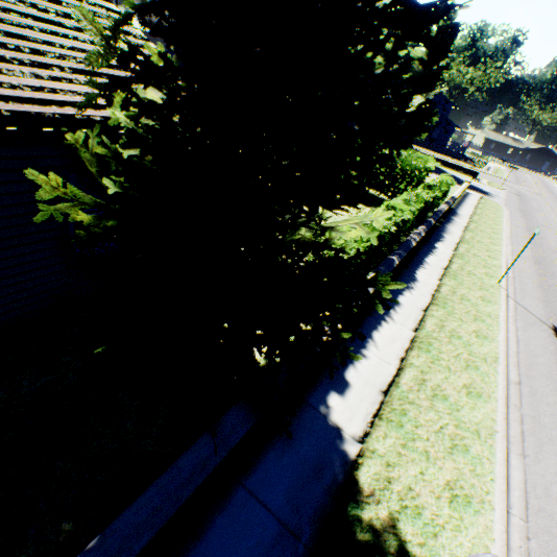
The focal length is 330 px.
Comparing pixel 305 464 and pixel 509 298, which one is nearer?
pixel 305 464

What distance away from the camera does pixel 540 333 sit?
11055mm

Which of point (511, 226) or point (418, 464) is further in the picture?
point (511, 226)

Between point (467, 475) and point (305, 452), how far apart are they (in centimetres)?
274

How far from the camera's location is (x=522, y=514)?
5587mm

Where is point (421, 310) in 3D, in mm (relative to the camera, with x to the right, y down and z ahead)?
(4042, 861, 9793)

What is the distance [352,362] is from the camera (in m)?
7.08

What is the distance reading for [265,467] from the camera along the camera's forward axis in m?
4.76

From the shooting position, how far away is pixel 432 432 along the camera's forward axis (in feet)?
20.4

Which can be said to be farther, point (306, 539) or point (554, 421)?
point (554, 421)

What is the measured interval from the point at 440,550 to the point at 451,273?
990 centimetres

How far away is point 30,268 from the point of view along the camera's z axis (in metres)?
5.07

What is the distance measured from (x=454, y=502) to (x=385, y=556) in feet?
5.08

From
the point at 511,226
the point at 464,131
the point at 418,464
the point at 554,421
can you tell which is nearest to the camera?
the point at 418,464

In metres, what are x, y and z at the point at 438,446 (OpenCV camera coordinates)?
(2.68, 2.81, 5.99)

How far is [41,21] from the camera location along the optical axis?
13.8 ft

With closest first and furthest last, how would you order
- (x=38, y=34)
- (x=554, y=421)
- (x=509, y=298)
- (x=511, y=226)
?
1. (x=38, y=34)
2. (x=554, y=421)
3. (x=509, y=298)
4. (x=511, y=226)

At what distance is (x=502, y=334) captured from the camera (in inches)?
394

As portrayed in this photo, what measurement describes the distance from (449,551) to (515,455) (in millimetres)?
2848

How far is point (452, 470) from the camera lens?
5684 mm

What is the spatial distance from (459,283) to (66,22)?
1285 cm

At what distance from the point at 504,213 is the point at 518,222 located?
1377 mm

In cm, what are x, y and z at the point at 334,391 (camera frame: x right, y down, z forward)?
(99, 203, 628)
